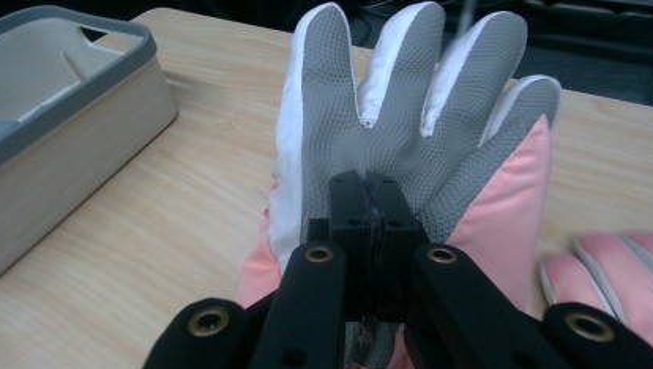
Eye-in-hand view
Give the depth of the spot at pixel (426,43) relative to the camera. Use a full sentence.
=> Looking through the camera, the spot at pixel (426,43) is about 15.1cm away.
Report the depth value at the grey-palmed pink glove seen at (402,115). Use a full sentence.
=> The z-distance from the camera to the grey-palmed pink glove seen at (402,115) is 13.9cm.
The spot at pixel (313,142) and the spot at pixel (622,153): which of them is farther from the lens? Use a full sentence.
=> Between the spot at pixel (313,142) and the spot at pixel (622,153), the more distant from the lens is the spot at pixel (622,153).
